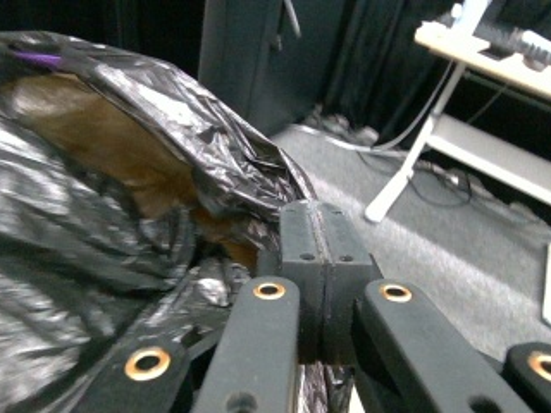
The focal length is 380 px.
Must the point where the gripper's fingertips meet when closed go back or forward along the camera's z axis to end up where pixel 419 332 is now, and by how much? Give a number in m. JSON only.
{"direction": "back", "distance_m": 0.052}

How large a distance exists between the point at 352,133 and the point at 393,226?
0.705 meters

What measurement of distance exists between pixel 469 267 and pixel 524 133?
2.155 feet

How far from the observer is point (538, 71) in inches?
42.06

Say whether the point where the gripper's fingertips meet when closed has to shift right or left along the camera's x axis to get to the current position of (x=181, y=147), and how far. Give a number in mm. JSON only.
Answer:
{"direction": "left", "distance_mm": 54}

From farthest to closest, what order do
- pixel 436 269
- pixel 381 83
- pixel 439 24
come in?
pixel 381 83 → pixel 436 269 → pixel 439 24

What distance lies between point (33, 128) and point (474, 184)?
6.807 ft

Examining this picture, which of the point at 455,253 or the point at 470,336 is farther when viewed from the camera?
the point at 455,253

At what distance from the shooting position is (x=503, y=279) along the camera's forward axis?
1.475 m

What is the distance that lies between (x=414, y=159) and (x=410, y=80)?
0.400m

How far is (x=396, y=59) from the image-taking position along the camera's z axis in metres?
1.836

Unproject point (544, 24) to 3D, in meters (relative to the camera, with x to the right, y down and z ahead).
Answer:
(0.992, -0.670, 1.358)

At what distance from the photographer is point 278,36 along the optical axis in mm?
1380

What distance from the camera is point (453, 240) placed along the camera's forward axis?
5.240ft

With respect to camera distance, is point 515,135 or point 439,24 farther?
point 515,135

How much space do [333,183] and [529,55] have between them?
86.4 centimetres

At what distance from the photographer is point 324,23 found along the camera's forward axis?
1.657 m

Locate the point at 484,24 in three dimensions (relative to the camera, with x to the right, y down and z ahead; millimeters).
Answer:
(679, -590, 1199)

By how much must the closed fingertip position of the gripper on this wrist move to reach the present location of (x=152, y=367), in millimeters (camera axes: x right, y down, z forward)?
(-29, 19, -54)

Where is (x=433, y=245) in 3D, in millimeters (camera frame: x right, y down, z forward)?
(655, 161, 1547)

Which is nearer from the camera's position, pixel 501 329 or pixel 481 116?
pixel 501 329

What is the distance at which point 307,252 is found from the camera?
0.286ft

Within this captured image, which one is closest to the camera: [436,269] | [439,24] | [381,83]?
[439,24]

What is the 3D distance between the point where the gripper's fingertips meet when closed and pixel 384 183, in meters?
1.779

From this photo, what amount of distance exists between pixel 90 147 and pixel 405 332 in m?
0.186

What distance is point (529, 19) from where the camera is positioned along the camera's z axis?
1.374 m

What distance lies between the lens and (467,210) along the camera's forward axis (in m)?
1.771
